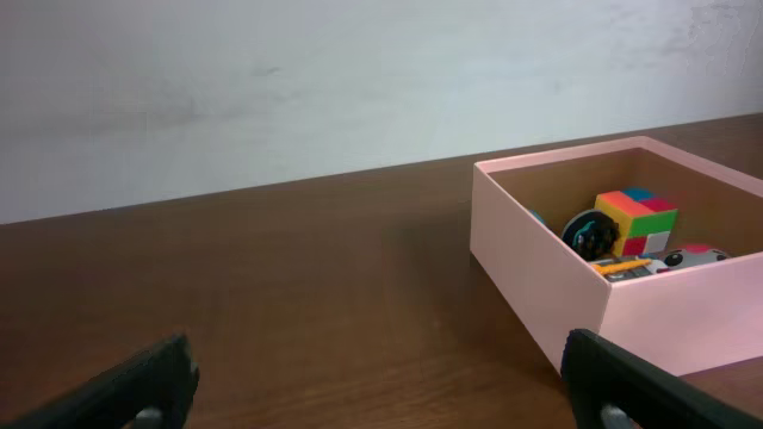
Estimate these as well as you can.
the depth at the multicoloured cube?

361 millimetres.

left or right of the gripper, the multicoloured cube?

Right.

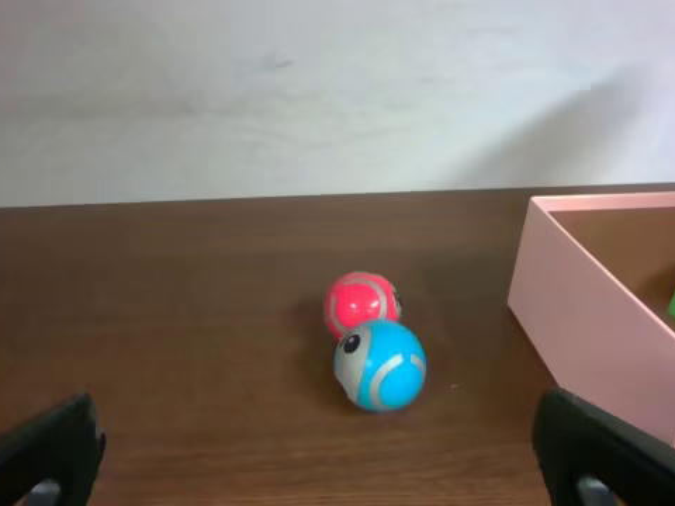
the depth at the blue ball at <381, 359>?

275 millimetres.

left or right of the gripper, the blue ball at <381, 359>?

Right.

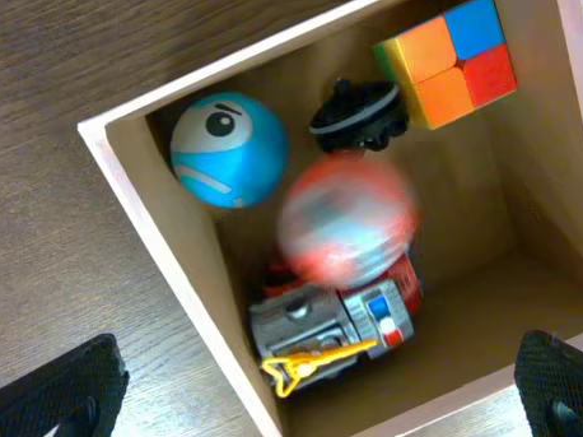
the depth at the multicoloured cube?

203 millimetres.

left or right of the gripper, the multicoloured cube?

Right.

